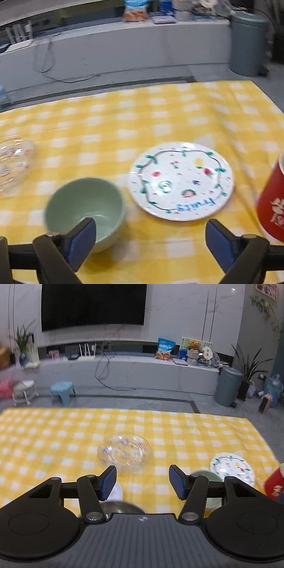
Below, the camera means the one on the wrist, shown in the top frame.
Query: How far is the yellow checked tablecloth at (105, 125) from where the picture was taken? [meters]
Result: around 0.48 meters
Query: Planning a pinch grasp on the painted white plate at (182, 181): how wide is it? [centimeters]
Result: around 15 centimeters
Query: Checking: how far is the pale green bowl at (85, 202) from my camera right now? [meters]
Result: around 0.32 meters
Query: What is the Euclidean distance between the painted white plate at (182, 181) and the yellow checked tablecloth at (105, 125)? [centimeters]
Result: around 21 centimeters
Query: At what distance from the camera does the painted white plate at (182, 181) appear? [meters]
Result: around 0.36 meters
